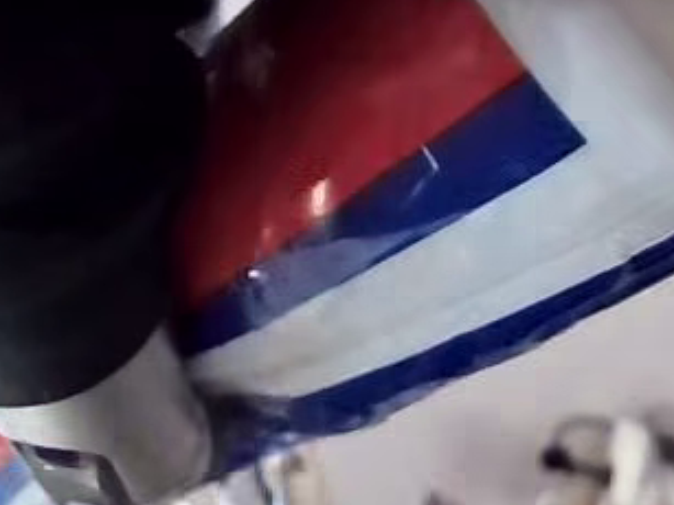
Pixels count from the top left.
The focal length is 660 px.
Q: I'm wondering how far the spot at 604,429 is from the spot at 55,253. Measure in m.
A: 0.980 m
Q: Is the spot at 290,130 nearer the camera than the spot at 604,429 is? (Y/N)
A: Y
Q: The spot at 306,104 is how far from the camera? Measure in m.
A: 0.071 m
Q: Depth of the spot at 55,253 from the viewer? Measure in m.
A: 0.063 m
Q: Check which of the spot at 106,466 and the spot at 578,198 is farther from the camera.
A: The spot at 106,466
Q: Is the separation between the spot at 446,356 and the camera under 0.04 m? (Y/N)
A: N
